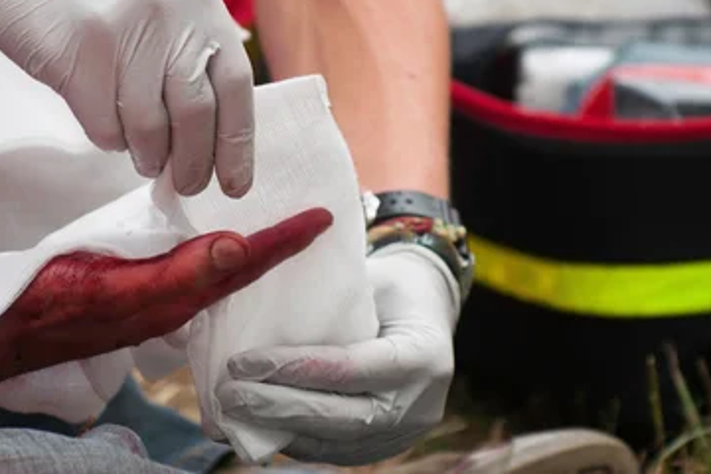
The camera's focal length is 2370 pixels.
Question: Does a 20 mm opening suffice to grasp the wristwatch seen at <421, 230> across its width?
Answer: nope

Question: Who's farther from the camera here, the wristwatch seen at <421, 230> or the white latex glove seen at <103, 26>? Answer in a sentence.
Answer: Of the wristwatch seen at <421, 230> and the white latex glove seen at <103, 26>, the one with the larger depth is the wristwatch.

